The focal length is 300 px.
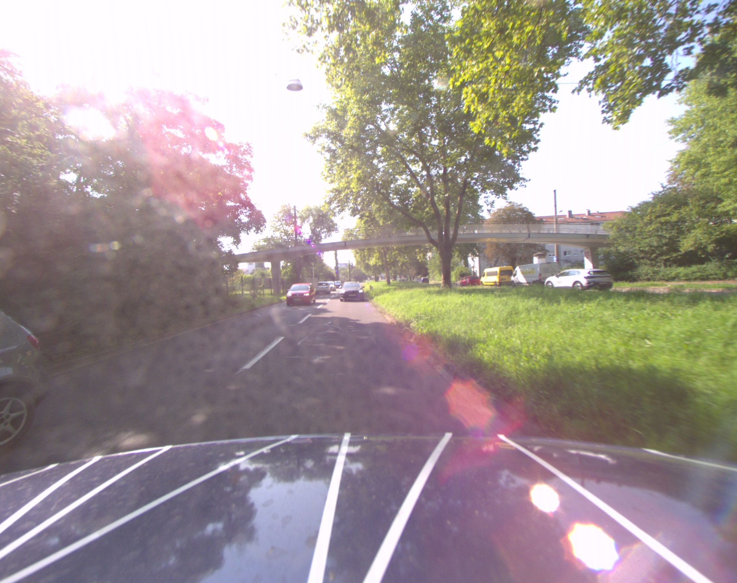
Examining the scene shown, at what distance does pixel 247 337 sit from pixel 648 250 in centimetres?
3243

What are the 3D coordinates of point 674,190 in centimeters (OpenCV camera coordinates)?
(2922, -971, 3077)

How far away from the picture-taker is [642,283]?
23.4 m

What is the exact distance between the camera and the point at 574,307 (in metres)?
8.89

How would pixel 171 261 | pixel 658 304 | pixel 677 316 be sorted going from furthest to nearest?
pixel 171 261, pixel 658 304, pixel 677 316

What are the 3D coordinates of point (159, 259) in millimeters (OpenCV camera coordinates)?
(-6470, -983, 8703)

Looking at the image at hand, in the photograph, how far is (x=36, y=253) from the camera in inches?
199

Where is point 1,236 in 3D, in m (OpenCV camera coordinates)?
(-6.24, -0.93, 4.59)

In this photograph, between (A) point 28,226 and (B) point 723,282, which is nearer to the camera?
(A) point 28,226

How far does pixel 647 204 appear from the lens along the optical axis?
27.5 m

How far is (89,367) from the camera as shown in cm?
583

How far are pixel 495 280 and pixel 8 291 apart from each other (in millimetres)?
41143

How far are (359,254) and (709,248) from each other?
37538 millimetres

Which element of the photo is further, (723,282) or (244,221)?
(723,282)

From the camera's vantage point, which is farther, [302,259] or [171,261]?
[302,259]

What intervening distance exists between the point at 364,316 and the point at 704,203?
30.9 metres

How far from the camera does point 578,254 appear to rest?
7516 centimetres

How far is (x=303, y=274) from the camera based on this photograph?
38257mm

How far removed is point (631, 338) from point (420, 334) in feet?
12.4

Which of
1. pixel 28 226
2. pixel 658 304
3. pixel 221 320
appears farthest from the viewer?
pixel 221 320

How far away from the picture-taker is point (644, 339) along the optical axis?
5088 millimetres

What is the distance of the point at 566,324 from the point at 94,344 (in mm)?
10617

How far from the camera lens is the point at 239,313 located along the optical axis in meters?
14.8
